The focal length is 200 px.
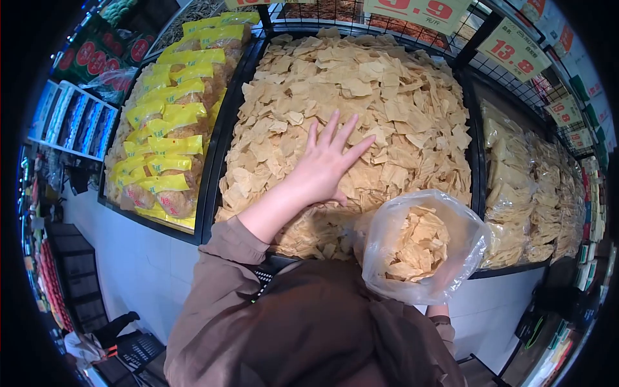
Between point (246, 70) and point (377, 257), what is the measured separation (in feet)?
2.141

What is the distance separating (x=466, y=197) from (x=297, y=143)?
490mm

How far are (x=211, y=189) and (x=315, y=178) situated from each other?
13.35 inches

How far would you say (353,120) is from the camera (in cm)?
31.7

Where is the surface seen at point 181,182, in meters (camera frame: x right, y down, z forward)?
(-0.351, -0.034, 0.413)

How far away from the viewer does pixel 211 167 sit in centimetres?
49.5

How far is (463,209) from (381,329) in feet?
0.682

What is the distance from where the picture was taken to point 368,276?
250 mm

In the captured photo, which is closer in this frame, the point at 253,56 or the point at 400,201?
the point at 400,201

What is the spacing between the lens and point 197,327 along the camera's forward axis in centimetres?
15.0

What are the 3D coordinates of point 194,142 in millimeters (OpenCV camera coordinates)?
(-337, -145, 441)

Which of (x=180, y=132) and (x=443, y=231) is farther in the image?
(x=180, y=132)

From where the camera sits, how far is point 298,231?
489mm

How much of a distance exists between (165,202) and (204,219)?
141 mm

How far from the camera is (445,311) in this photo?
37.6cm

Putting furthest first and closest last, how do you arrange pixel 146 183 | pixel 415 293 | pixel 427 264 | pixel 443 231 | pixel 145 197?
1. pixel 145 197
2. pixel 146 183
3. pixel 443 231
4. pixel 427 264
5. pixel 415 293

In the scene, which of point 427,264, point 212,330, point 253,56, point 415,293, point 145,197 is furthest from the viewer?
point 253,56

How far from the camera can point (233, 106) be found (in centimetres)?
51.1

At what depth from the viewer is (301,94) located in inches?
17.25

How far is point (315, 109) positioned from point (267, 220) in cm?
26.7

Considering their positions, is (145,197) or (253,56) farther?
(253,56)

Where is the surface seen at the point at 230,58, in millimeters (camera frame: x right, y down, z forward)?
(-303, -464, 494)

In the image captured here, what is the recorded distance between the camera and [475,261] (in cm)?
22.5
